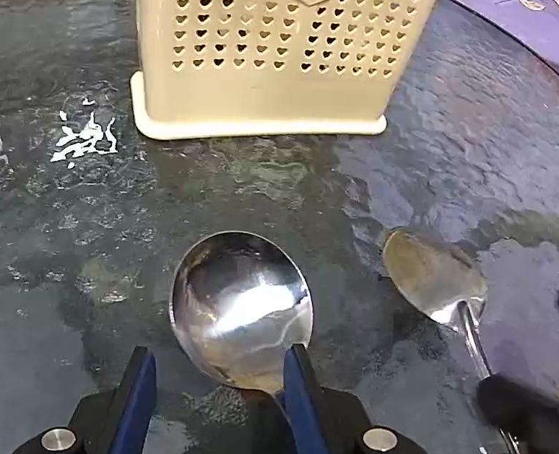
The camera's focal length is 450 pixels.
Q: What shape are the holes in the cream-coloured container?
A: The holes are small hearts arranged in rows.
Q: Which is nearer to us in this shot, pixel (255,154) or the spot at (241,306)?
A: spot at (241,306)
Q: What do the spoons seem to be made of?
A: Shiny metal
Q: am i right that pixel (25,278) is further from camera than pixel (87,123)
A: no
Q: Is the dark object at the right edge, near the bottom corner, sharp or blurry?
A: Blurry
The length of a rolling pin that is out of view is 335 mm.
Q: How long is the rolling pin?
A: 335 mm
